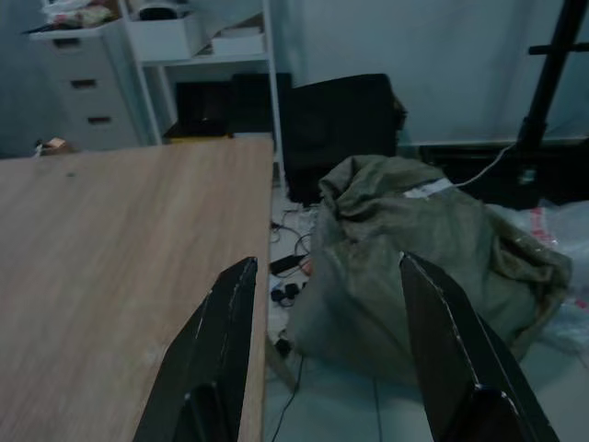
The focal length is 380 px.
1. What's the camera's distance to the spot at pixel (x=301, y=299)?
971 mm
2. Give me the range from the camera to the spot at pixel (x=202, y=319).
80 mm
3. Camera distance of the spot at pixel (x=48, y=403)?
272 mm
4. How far from the spot at pixel (x=180, y=28) is the spot at pixel (x=155, y=223)?
1135 mm
5. What's the depth of the spot at pixel (x=27, y=223) in this frame?
468 mm
6. Determine whether the spot at pixel (x=155, y=223) or the spot at pixel (x=118, y=354) is closer to the camera.
the spot at pixel (x=118, y=354)
